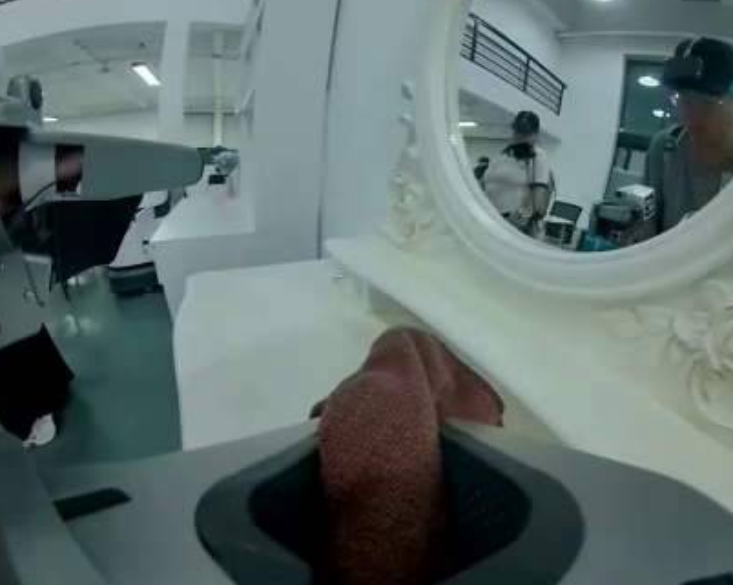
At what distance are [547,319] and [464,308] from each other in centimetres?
10.8

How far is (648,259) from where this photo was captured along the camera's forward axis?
7.10 inches

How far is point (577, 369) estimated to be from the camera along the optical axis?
24.2 cm

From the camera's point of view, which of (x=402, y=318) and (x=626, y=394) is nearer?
(x=626, y=394)

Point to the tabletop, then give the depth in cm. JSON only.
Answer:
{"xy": [252, 343], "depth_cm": 39.9}

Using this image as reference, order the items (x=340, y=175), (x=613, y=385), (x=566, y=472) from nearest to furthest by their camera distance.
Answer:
(x=566, y=472) → (x=613, y=385) → (x=340, y=175)

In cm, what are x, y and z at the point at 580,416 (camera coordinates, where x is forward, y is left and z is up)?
(18.5, -18.0, -10.9)

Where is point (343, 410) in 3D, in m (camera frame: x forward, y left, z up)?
(0.091, 0.008, -0.041)

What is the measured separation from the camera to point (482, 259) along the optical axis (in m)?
0.364

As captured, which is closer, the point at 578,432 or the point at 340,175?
the point at 578,432

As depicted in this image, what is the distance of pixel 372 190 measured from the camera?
666 millimetres

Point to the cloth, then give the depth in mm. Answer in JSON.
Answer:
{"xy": [383, 498], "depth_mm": 76}

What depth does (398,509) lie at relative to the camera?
0.075 meters

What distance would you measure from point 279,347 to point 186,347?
140mm

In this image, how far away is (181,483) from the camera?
54 millimetres

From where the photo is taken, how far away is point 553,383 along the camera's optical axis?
224mm

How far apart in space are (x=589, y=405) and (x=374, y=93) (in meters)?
0.730

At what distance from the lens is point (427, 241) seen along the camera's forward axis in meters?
0.471

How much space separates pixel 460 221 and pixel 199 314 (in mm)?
460
